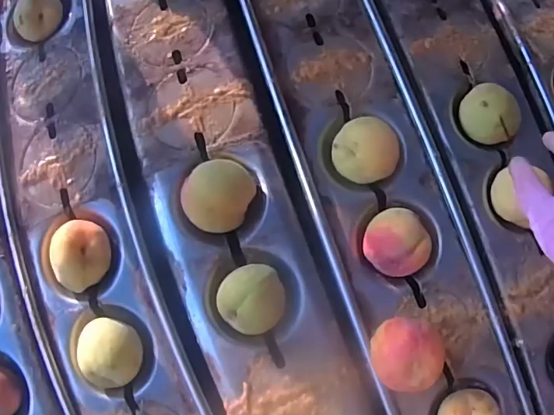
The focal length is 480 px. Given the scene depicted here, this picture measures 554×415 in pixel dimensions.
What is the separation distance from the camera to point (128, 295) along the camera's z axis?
0.412 m

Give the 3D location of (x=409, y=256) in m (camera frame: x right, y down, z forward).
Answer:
(0.114, 0.043, 0.402)

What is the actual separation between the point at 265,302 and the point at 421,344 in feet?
0.438

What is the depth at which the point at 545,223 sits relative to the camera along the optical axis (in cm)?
34.7

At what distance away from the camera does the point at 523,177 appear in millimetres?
372

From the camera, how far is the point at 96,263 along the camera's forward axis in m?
0.403

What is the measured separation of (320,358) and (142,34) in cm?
35.7

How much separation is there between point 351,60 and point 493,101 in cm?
14.7

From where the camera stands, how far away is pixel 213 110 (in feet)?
1.450

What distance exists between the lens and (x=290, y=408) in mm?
392

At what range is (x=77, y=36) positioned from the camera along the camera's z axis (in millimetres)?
449

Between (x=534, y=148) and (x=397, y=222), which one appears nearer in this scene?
(x=397, y=222)

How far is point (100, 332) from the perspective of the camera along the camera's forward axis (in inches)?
15.07

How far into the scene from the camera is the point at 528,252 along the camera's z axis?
1.414 feet

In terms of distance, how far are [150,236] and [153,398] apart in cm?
14.4

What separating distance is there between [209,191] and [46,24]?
275 millimetres

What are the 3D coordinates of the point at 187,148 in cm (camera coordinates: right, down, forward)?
(-8.4, -5.4, 43.4)

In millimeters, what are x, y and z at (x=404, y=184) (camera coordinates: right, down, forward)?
(121, -23, 446)

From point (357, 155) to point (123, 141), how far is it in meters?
0.218
